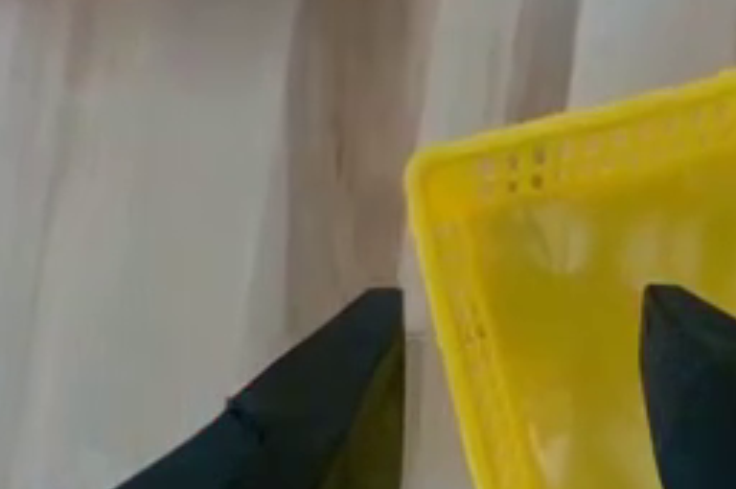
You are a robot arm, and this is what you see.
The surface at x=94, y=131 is 0 millimeters above the work surface.
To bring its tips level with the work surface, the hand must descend 176 millimeters.
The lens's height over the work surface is 287 millimeters.
